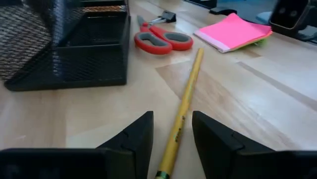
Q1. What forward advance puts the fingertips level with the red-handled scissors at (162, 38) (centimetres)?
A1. In the gripper's forward direction, the gap from the tips to the red-handled scissors at (162, 38) measures 14.7 centimetres.

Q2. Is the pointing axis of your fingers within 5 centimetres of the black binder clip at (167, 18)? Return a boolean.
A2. false

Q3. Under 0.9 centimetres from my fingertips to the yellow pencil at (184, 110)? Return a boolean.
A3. false

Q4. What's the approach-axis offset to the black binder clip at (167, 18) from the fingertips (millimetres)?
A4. The remaining forward travel before the fingers are even with the black binder clip at (167, 18) is 268 millimetres.

